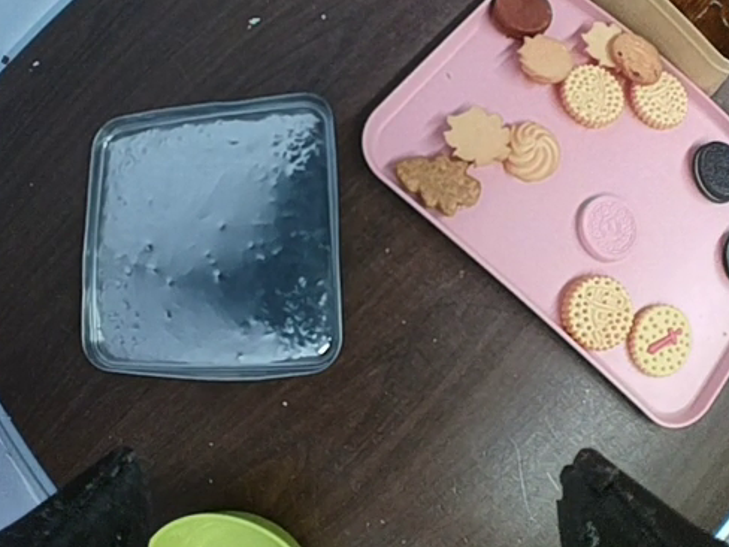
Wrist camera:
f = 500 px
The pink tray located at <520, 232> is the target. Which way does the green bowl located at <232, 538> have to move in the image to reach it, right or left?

right

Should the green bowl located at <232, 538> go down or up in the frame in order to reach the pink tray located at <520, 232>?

up

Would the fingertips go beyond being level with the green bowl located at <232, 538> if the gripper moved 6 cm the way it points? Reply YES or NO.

NO

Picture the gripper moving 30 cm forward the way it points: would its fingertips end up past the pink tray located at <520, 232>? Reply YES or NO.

YES

